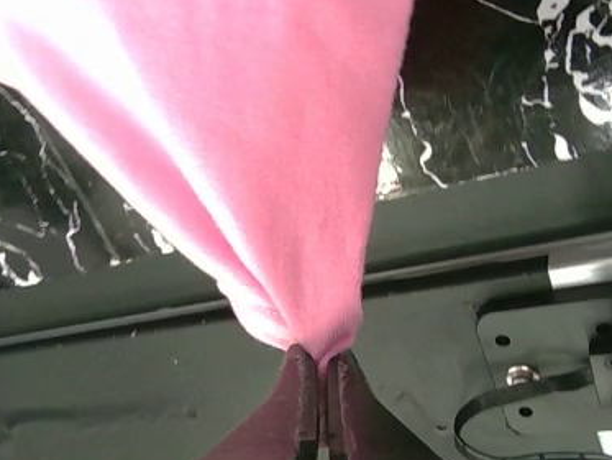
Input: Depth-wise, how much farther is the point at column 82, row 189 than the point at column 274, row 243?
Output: About 16.4 centimeters
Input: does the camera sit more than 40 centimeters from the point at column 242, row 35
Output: No
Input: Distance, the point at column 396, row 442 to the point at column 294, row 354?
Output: About 5.1 centimeters
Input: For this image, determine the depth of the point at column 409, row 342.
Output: About 29.1 centimeters
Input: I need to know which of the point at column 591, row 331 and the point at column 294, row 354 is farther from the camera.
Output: The point at column 591, row 331
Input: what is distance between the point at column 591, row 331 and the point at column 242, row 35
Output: About 17.2 centimeters
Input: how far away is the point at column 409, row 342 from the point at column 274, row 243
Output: About 15.3 centimeters
